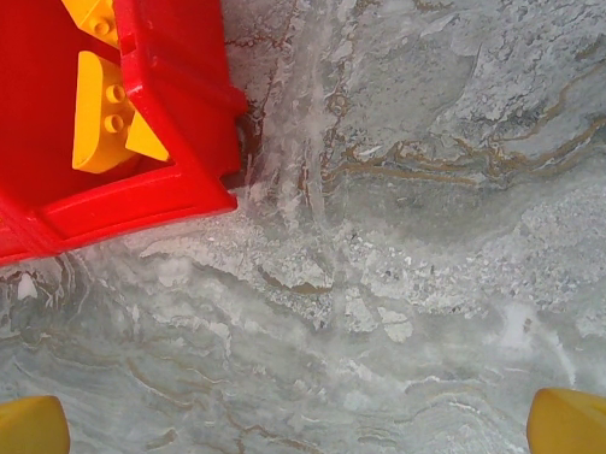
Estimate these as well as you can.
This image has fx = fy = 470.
Q: Estimate depth: the spot at (382, 290).
A: 20.2 centimetres
Q: Taking 10 centimetres as the threshold, is the spot at (417, 450) beyond it from the camera? True or false?
A: true
Q: Give me the depth of the spot at (72, 246).
A: 24.5 centimetres
